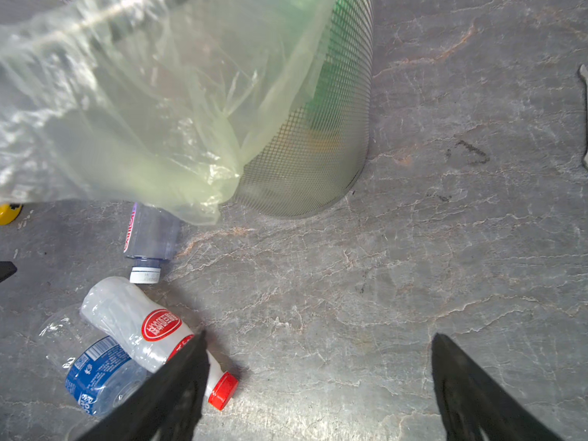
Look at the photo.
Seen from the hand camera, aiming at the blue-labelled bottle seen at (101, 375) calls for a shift down.
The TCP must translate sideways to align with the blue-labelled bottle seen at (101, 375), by 9 inches to the left.
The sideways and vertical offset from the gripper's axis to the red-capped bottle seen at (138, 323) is 8 inches to the left and 6 inches down.
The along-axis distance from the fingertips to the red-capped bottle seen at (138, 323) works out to 6 inches.
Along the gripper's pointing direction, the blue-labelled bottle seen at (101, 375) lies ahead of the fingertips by 4 inches.
